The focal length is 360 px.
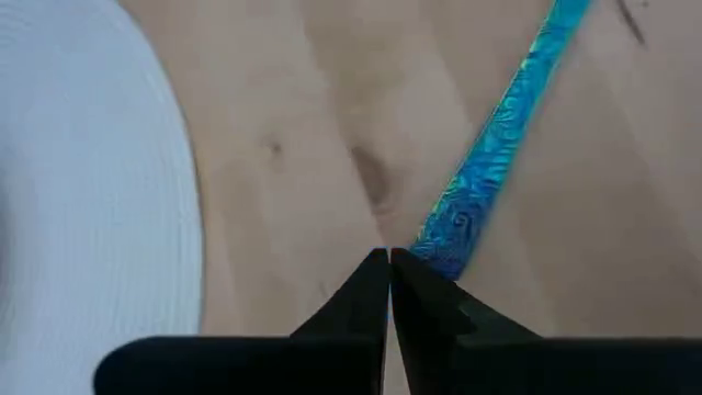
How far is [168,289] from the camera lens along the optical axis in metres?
0.16

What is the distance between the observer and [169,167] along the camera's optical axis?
0.16 meters

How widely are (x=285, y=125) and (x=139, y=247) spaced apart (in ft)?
0.29

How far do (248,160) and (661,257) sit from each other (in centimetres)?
14.7

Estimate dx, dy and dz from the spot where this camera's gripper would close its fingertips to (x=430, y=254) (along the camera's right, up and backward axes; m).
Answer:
(0.016, 0.000, -0.010)

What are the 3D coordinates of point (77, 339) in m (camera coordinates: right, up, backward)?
(-0.133, -0.068, -0.170)

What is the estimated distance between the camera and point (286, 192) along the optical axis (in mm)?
143

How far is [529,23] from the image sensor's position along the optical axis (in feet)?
0.40

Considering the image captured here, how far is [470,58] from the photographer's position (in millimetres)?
126

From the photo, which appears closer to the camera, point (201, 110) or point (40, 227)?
point (201, 110)

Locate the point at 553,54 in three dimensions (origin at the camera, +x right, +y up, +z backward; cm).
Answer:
(6.5, 4.7, -11.4)

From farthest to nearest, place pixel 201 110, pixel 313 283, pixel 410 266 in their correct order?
pixel 201 110
pixel 313 283
pixel 410 266

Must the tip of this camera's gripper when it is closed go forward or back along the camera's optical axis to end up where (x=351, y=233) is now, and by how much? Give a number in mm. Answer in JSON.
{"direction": "forward", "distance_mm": 25}

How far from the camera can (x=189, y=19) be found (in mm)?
164

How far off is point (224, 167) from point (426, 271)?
0.341 ft

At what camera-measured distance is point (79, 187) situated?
177 millimetres

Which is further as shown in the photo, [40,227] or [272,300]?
[40,227]

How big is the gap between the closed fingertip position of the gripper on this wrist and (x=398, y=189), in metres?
0.03

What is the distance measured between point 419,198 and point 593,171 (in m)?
0.06

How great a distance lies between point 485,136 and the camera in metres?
0.12

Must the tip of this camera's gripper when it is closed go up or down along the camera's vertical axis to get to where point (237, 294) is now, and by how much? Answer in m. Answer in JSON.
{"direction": "down", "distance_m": 0.021}

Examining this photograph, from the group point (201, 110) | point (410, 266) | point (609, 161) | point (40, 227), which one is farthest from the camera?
point (40, 227)

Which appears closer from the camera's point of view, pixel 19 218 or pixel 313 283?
pixel 313 283

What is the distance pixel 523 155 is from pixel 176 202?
14.3 cm

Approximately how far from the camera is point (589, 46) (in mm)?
115

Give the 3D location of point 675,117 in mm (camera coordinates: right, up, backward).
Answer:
(98, 25, -107)
